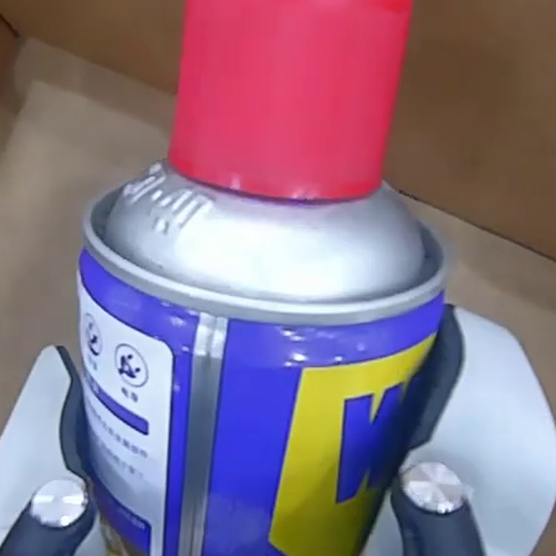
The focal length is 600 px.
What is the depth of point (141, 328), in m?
0.09
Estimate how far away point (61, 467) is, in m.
0.10
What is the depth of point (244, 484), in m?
0.09
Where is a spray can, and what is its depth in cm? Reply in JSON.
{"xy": [259, 291], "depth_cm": 8.3}
